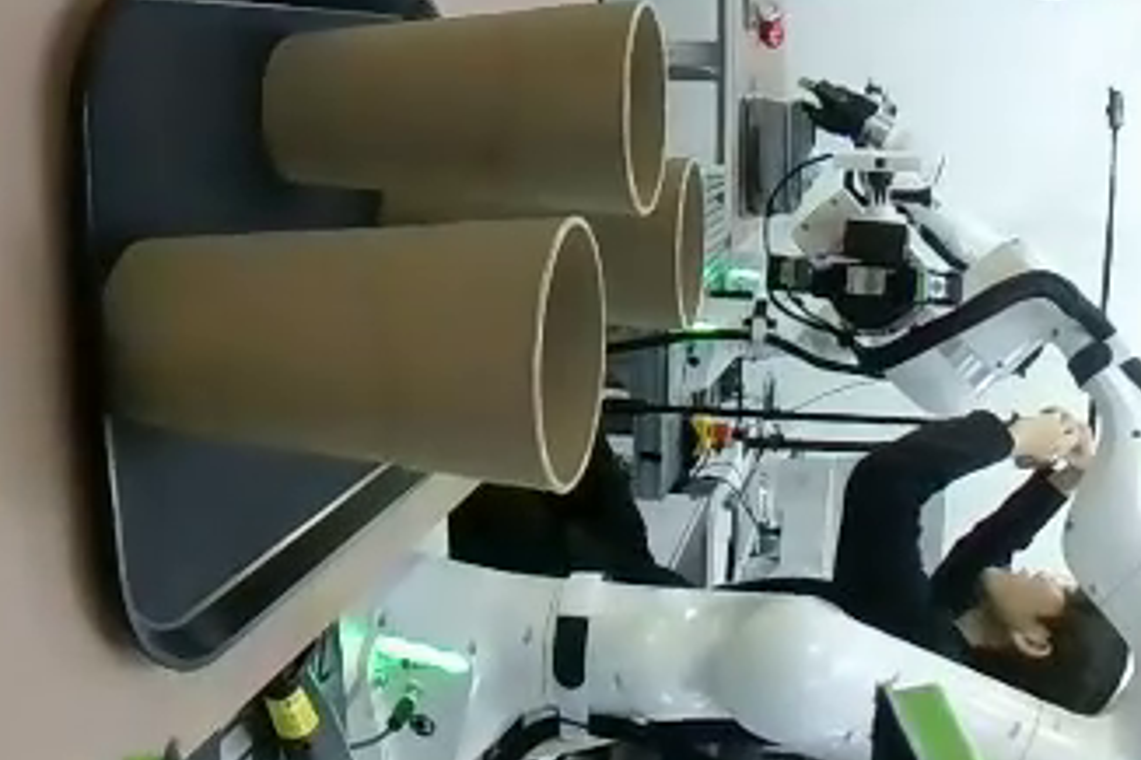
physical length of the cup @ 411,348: 16.6 cm
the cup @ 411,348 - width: 7.0 cm
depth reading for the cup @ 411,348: 36.8 cm
